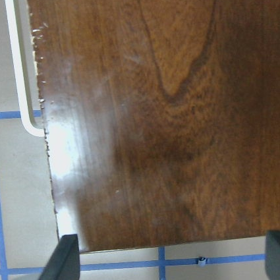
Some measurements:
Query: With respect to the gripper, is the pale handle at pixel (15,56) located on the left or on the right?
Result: Left, no doubt.
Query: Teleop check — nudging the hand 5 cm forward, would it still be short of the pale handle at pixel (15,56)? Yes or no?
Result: yes
